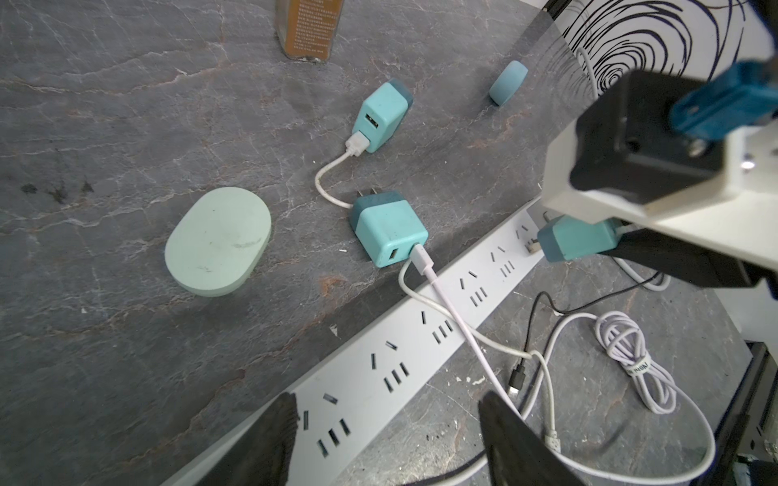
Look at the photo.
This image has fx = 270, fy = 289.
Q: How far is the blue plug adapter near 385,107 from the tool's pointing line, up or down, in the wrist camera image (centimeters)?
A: 8.3 centimetres up
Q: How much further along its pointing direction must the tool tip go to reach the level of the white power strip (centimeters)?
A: 3.8 centimetres
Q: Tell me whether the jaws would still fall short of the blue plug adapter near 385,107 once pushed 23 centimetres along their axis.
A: no
